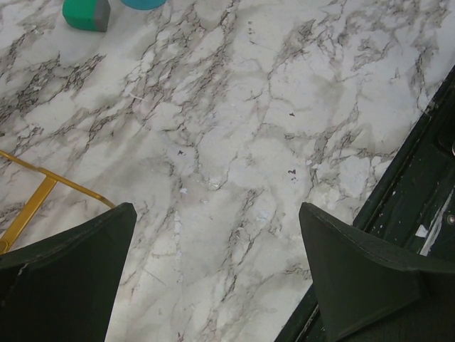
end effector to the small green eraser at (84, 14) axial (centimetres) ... 30.5
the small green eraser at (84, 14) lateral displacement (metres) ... 0.181 to the left
